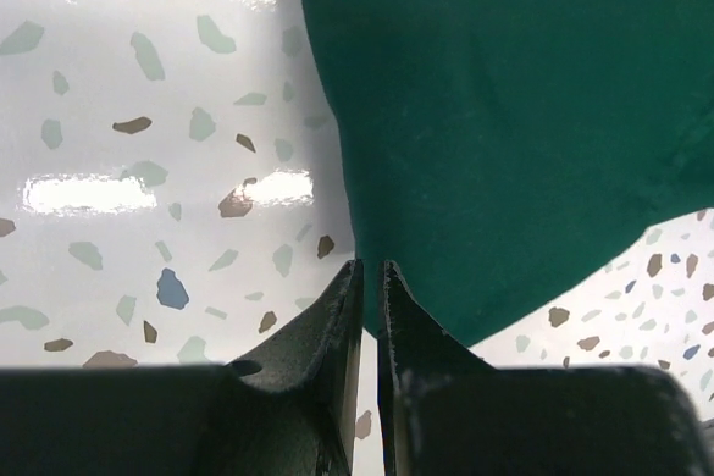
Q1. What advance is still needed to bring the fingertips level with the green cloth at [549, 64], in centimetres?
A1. 10.9

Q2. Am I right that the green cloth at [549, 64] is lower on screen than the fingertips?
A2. no

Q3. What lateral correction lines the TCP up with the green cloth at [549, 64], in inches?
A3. right by 3.1

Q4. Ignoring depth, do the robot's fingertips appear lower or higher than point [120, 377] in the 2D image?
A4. higher

